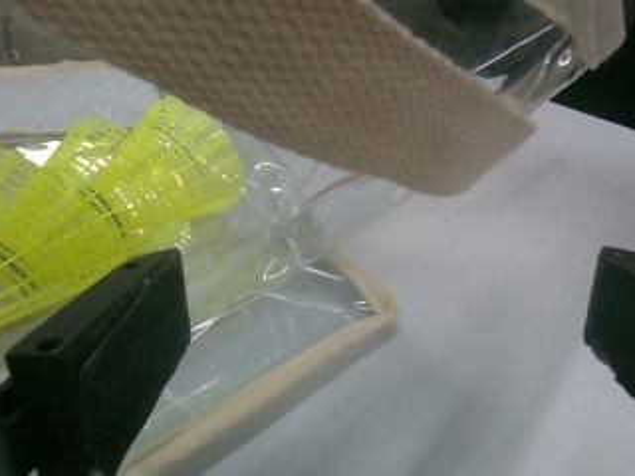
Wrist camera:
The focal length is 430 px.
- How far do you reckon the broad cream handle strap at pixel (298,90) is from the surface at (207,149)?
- 169 mm
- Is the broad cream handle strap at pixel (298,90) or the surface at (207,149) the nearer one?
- the broad cream handle strap at pixel (298,90)
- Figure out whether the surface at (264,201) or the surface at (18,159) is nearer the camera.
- the surface at (18,159)
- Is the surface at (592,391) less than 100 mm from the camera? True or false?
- false
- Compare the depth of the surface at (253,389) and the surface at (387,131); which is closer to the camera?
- the surface at (387,131)
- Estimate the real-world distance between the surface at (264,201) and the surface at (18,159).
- 128 mm
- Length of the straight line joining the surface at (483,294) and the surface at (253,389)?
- 134 mm
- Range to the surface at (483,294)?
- 223 mm
